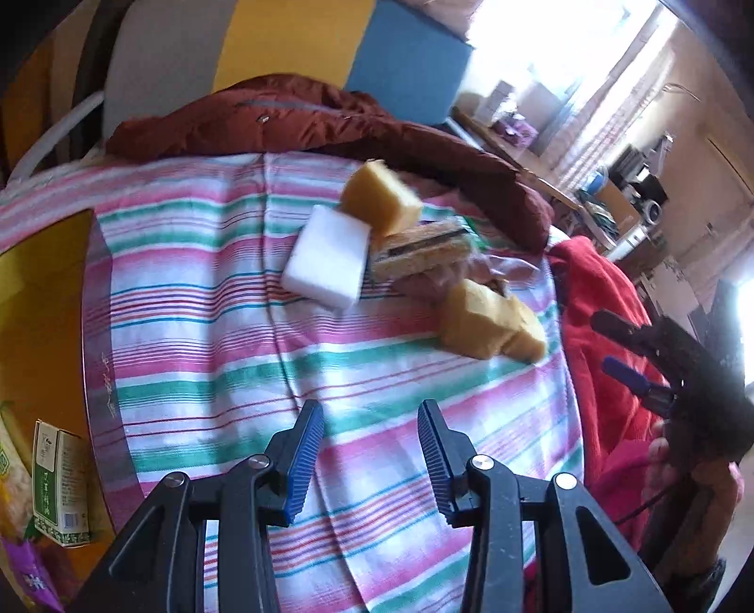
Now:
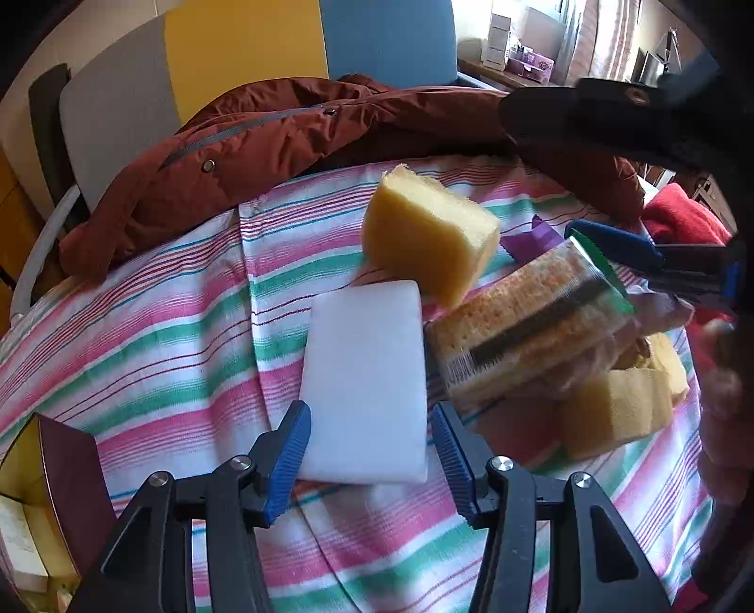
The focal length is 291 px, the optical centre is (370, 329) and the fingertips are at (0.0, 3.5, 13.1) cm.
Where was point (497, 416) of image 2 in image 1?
[397, 302]
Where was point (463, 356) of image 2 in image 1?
[384, 252]
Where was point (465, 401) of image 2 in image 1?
[380, 277]
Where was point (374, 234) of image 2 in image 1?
[351, 190]
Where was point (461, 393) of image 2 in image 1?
[379, 270]
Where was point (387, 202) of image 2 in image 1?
[365, 174]
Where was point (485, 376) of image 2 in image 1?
[394, 260]
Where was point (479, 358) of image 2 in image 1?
[392, 253]
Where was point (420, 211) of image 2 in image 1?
[381, 182]
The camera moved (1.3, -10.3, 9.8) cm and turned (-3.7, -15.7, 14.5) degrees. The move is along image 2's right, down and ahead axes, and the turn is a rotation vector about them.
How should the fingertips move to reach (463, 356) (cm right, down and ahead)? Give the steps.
Match in image 1: (384, 252)
Lens distortion: small
Corrected for the turn = (384, 252) rotated by (3.7, 15.7, -14.5) degrees = (443, 216)
Shift in y = 216 - 356 = -140 px
Pixels from centre = 216 - 329 = -113 px
Depth = (focal length * move down - pixels from centre * move ahead) / shift = (291 * (-10.3) - (-113) * 9.8) / (-140) = (-2997.3 - (-1107.4)) / (-140) = -1889.9 / (-140) = 13.5 cm
Right of the camera ~ 4.5 cm
Down from the camera ~ 1.3 cm
Offset = (right, down, depth) - fingertips = (4.5, 1.3, 13.5) - (0.0, 3.5, 13.1) = (4.5, -2.2, 0.4) cm
If I closed now, would that point be between the fingertips? no
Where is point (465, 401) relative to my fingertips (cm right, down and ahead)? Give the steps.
Match in image 1: (380, 277)
Lens distortion: small
Corrected for the turn = (380, 277) rotated by (3.7, 15.7, -14.5) degrees = (446, 243)
Shift in y = 243 - 401 = -158 px
Pixels from centre = 243 - 329 = -86 px
Depth = (focal length * move down - pixels from centre * move ahead) / shift = (291 * (-10.3) - (-86) * 9.8) / (-158) = (-2997.3 - (-842.8)) / (-158) = -2154.5 / (-158) = 13.6 cm
Right of the camera ~ 4.8 cm
Down from the camera ~ 3.6 cm
Offset = (right, down, depth) - fingertips = (4.8, 3.6, 13.6) - (0.0, 3.5, 13.1) = (4.8, 0.1, 0.5) cm
If I closed now, would that point be between the fingertips? maybe
